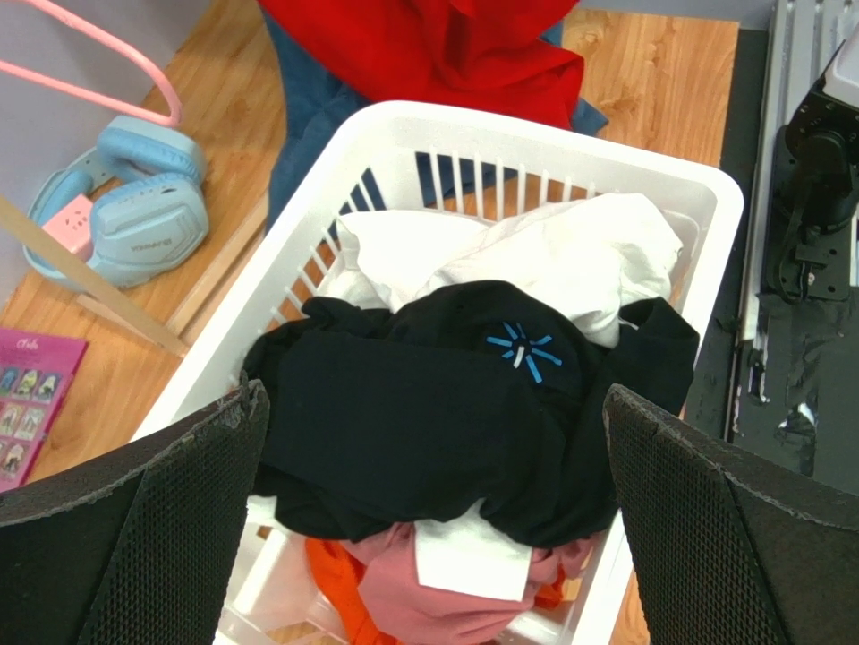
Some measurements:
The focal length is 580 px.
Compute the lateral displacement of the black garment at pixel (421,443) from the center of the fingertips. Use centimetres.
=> Left: 0.9 centimeters
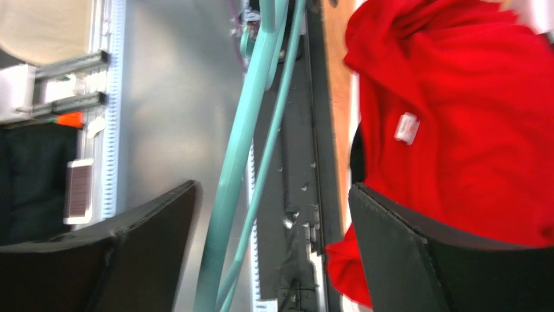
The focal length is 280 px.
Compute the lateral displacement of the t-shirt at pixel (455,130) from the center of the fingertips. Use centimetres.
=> Right: 17.4 centimeters
